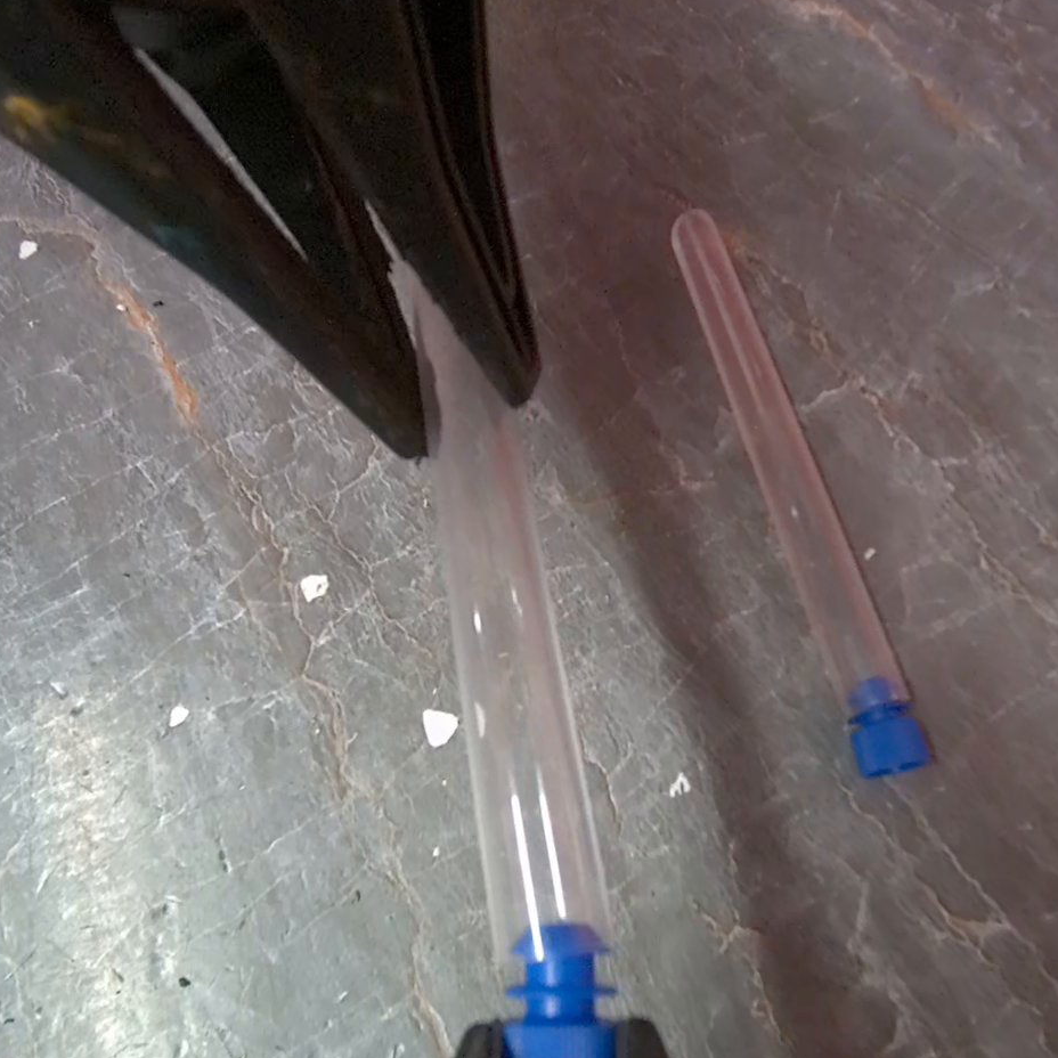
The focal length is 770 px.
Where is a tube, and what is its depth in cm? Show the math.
Position in the image: (806, 522)
Endpoints: (698, 210), (899, 772)
Span in the image = √((899 - 698)² + (772 - 210)²) = 597 px
Physical span ≈ 16.7 cm
Distance from the camera = focal length · physical span / span in the image = 770 · 16.7 / 597 = 21.5 cm
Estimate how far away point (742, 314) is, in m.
0.22
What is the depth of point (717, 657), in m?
0.20
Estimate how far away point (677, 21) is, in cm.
27.6
